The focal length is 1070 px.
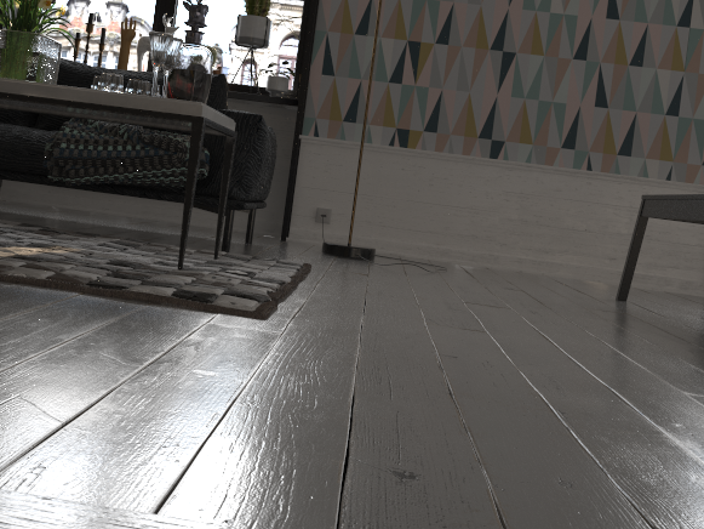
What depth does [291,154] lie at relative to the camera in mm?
6273

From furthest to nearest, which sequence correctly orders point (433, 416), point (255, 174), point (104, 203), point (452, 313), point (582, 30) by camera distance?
point (104, 203), point (582, 30), point (255, 174), point (452, 313), point (433, 416)

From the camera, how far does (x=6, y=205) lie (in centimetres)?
573

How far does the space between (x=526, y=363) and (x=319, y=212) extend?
147 inches

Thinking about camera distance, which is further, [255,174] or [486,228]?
[486,228]

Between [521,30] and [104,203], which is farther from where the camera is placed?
[104,203]

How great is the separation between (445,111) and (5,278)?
3882 mm

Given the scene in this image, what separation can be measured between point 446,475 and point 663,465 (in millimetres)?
376

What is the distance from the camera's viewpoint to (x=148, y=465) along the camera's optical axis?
1.09 meters

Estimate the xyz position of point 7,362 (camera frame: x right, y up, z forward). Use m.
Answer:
(-0.49, -0.14, 1.50)

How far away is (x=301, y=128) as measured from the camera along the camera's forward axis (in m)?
5.96

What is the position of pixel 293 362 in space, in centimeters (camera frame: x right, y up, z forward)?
(-10, -17, 185)

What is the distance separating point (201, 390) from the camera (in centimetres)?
151

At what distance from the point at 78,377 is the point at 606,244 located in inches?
191

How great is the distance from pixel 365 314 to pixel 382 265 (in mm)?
2069

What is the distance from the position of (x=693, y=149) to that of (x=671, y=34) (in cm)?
64

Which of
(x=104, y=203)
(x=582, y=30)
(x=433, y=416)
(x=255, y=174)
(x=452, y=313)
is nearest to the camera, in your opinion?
(x=433, y=416)

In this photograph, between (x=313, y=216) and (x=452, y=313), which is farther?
(x=313, y=216)

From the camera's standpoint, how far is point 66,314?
2032mm

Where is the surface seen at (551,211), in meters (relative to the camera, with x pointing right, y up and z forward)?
(1.09, 0.29, 5.97)

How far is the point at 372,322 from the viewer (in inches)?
104

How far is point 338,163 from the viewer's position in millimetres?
5985

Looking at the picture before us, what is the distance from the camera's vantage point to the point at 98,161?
4251 millimetres
